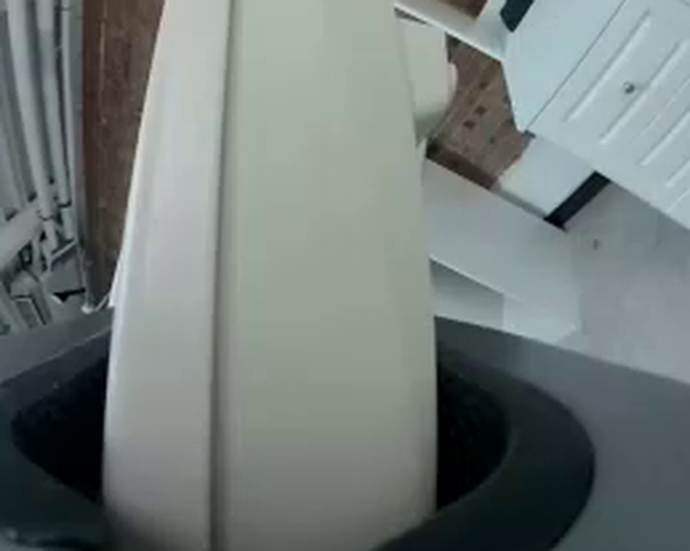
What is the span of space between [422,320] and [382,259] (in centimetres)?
1.6

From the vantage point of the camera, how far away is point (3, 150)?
210.6 centimetres

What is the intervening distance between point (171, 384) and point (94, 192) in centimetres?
337.4

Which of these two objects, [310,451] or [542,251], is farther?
[542,251]

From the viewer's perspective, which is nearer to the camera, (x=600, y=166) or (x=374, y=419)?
(x=374, y=419)

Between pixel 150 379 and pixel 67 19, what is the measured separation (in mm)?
2299

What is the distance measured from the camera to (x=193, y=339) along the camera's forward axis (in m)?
0.071

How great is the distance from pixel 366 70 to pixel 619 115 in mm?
971

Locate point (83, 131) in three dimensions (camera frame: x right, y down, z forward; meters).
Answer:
(-1.789, -0.882, 2.294)

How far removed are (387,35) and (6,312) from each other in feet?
14.839

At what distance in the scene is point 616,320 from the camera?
1.367m

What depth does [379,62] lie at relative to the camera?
90 mm

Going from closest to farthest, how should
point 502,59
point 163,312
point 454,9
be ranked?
point 163,312 → point 502,59 → point 454,9

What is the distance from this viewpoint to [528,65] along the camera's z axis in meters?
0.922

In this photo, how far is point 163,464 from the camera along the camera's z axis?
7.0 centimetres

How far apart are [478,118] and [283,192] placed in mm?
1591

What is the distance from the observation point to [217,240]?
0.237 ft

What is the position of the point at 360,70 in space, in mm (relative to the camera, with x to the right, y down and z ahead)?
(5, -48, 88)

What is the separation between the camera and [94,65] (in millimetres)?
1823

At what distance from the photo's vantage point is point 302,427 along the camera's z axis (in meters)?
0.078

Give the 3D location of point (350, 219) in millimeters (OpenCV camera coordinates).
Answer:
(1, -11, 85)

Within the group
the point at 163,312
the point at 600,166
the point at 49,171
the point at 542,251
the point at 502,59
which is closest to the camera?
the point at 163,312

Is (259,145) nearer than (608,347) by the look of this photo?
Yes
